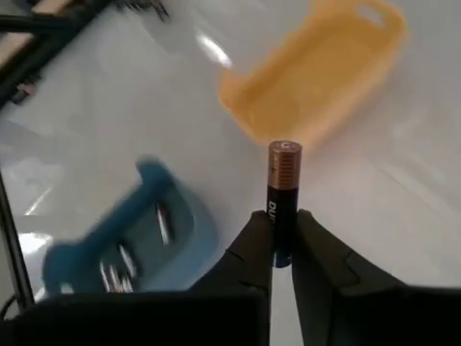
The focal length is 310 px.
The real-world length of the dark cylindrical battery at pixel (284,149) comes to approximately 40 millimetres.
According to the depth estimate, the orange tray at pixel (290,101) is 318 millimetres from the camera.
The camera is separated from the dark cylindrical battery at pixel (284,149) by 94 millimetres.
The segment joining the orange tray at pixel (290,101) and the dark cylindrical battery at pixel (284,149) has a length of 236 millimetres.
